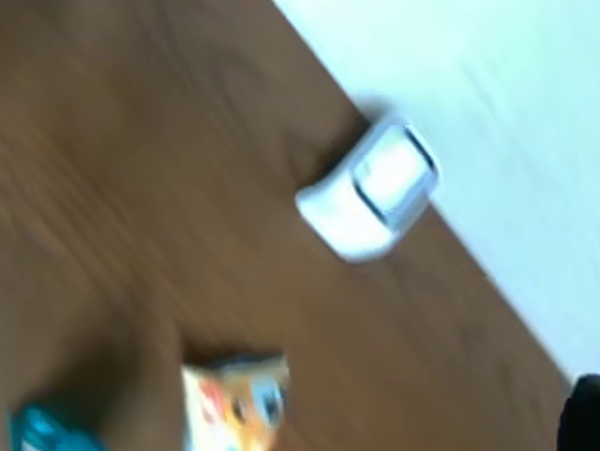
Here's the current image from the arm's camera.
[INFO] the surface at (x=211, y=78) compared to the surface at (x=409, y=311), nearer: The surface at (x=211, y=78)
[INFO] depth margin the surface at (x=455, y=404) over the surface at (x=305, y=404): 0.14 m
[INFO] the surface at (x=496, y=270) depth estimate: 0.79 m
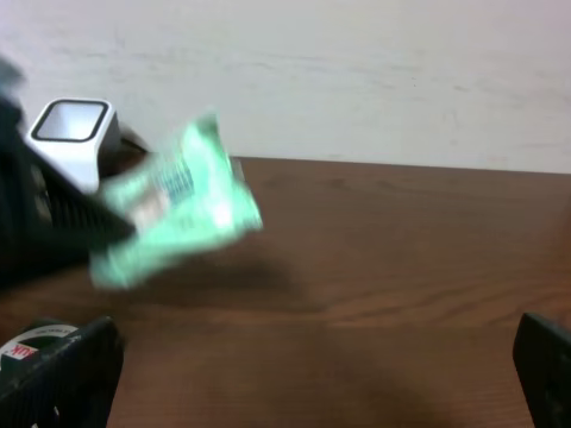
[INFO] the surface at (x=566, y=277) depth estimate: 0.38 m
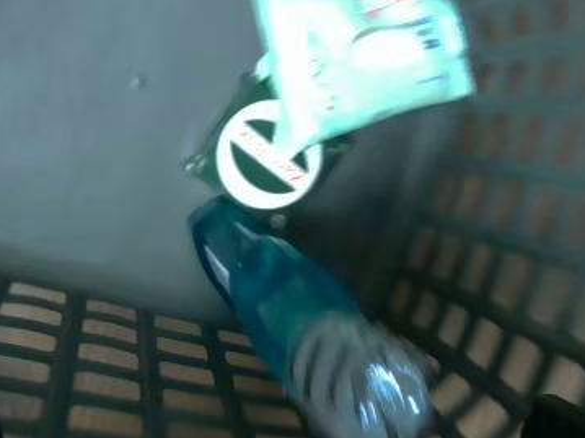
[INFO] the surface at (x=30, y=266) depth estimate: 0.27 m
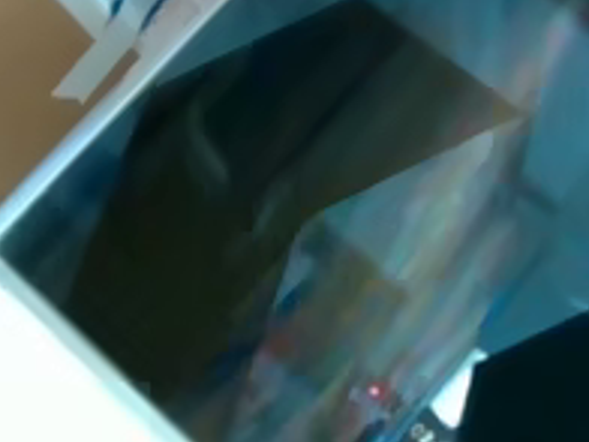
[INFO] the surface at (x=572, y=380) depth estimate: 0.85 m
